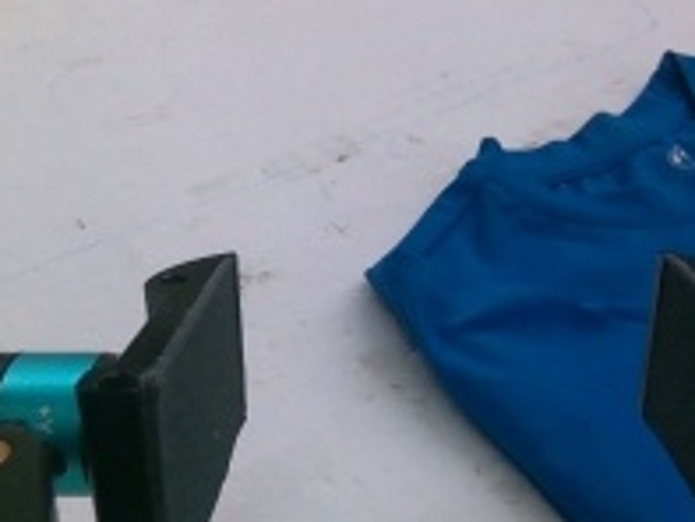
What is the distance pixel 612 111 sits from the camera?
32.7cm

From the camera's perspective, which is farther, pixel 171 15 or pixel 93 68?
pixel 171 15

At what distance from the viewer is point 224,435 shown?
9.6cm

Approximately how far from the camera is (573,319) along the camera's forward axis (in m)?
0.224

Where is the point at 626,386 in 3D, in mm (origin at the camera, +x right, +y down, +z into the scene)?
(76, 34, 205)

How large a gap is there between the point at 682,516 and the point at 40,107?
0.867 ft

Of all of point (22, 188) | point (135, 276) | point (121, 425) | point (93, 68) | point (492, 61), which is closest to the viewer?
point (121, 425)

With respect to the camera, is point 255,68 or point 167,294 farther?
point 255,68

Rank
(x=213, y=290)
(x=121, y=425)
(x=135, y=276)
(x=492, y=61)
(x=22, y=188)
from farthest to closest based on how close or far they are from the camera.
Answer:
(x=492, y=61)
(x=22, y=188)
(x=135, y=276)
(x=213, y=290)
(x=121, y=425)

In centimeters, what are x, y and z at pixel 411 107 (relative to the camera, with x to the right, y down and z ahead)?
(2.6, -6.3, 31.8)

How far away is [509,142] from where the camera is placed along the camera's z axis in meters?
0.302

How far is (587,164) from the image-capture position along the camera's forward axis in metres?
0.285

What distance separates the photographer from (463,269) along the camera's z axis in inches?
9.36

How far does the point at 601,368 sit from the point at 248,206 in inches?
4.98

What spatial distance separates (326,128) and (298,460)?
154 millimetres

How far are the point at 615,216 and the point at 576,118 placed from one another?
0.076m

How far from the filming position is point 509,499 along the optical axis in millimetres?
180

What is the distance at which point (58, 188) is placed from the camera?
26.4cm

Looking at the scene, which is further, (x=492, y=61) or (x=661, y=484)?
(x=492, y=61)

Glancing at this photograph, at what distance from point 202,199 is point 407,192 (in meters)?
0.071

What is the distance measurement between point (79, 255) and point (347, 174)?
9.6cm

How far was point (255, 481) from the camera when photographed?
0.181 m

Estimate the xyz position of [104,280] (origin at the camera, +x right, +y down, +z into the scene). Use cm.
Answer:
(-7.2, 0.6, 23.1)
